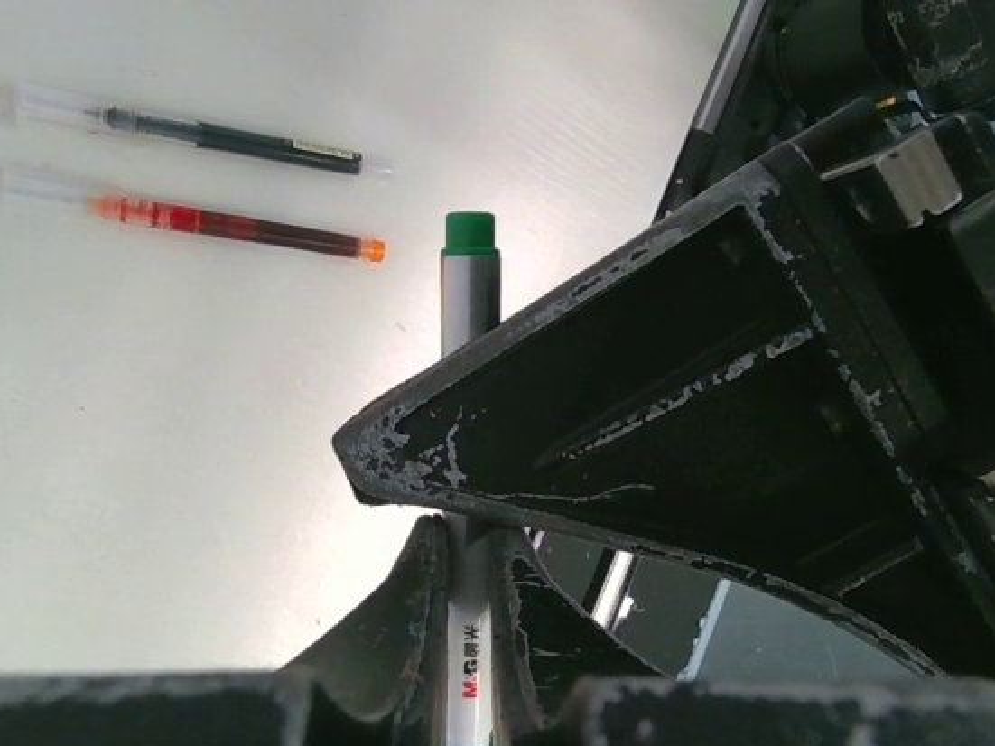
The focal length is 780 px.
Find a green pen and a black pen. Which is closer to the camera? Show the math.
Green pen: at (470, 298), depth ≈ 13.0 cm
Black pen: at (190, 132), depth ≈ 30.0 cm
Comparison: 13.0 < 30.0
Closer to the camera: green pen
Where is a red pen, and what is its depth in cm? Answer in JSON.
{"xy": [190, 223], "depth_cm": 30.3}
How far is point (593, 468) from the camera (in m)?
0.13
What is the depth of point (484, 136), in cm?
35.8
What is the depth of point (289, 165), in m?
0.32
